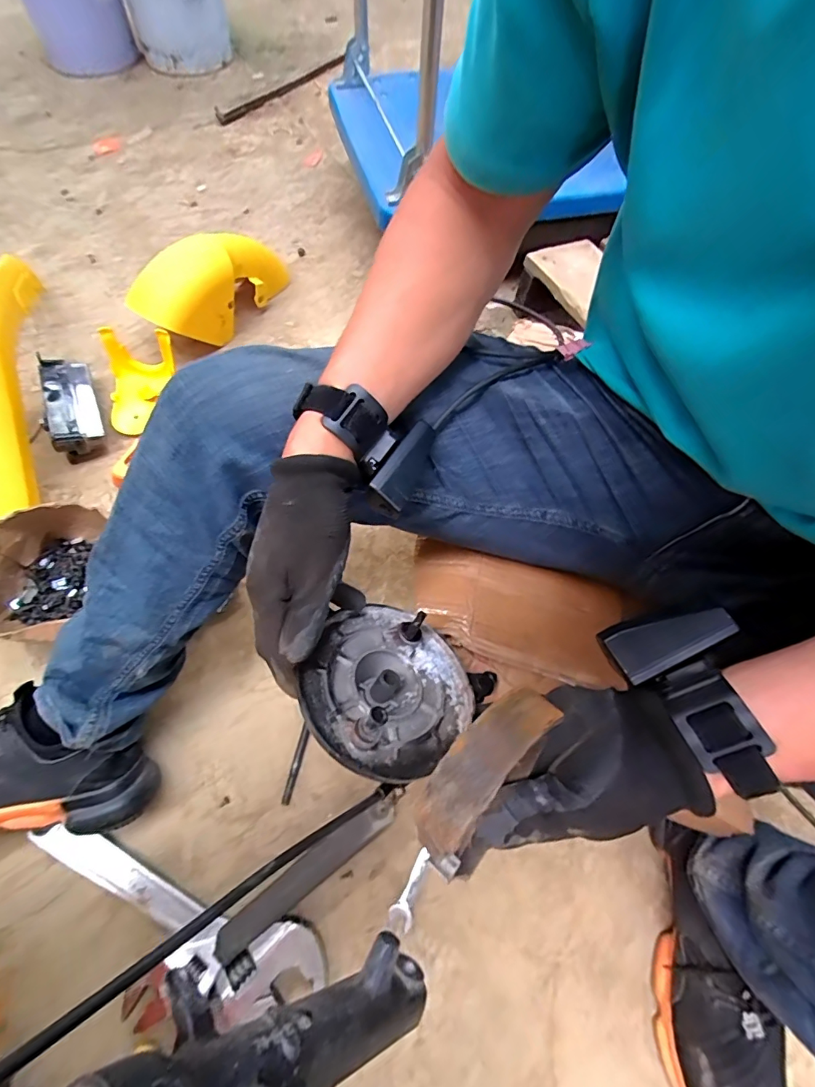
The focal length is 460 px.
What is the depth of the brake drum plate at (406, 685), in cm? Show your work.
Opposite edges: (314, 648), (467, 726)
Physical size across the line of sight ≈ 12.2 cm
Size in the image = √((467 - 314)² + (726 - 648)²) = 172 px
Distance from the camera = focal length · physical size / size in the image = 460 · 12.2 / 172 = 32.6 cm
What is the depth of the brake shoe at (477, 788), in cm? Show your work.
Opposite edges: (545, 697), (431, 864)
Physical size across the line of sight ≈ 9.7 cm
Size in the image = √((545 - 431)² + (864 - 697)²) = 202 px
Distance from the camera = focal length · physical size / size in the image = 460 · 9.7 / 202 = 22.1 cm
